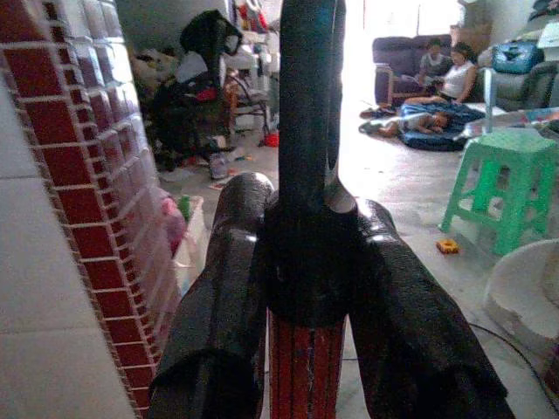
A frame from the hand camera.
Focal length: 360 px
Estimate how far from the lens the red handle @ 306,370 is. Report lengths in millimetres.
Depth: 93 mm.
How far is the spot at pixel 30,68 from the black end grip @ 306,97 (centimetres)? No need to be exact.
Somewhere around 40 cm.
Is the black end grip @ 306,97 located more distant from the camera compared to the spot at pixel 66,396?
no
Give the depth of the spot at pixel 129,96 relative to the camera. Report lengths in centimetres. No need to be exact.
53 cm.
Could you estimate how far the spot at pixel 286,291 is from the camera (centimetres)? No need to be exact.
About 8 cm from the camera.
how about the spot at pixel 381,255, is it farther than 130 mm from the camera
no
